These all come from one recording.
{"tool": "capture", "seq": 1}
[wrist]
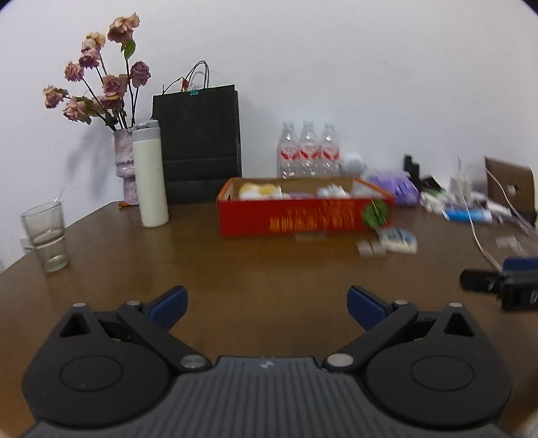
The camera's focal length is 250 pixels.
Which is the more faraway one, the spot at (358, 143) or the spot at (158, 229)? the spot at (358, 143)
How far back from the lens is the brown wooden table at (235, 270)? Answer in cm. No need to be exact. about 34 cm
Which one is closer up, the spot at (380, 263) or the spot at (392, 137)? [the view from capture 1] the spot at (380, 263)
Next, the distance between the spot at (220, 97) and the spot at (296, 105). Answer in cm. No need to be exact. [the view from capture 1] about 25 cm
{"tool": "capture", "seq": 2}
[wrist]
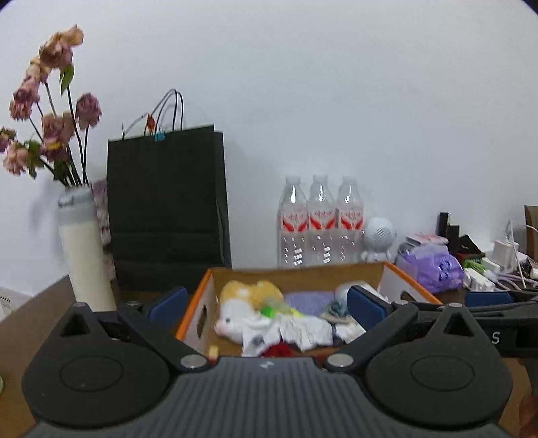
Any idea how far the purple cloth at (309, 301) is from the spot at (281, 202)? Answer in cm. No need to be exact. about 23 cm
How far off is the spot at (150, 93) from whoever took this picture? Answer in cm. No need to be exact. about 51 cm
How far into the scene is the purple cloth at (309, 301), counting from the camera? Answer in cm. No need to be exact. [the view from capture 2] about 39 cm
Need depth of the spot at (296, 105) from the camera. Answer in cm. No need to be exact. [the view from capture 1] about 72 cm
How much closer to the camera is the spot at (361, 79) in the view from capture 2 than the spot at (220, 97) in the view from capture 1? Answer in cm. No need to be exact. 9 cm
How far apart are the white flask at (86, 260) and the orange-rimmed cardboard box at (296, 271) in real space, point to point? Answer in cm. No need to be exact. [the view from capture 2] about 33 cm
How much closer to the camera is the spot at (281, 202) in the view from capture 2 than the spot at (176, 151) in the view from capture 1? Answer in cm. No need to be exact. 12 cm
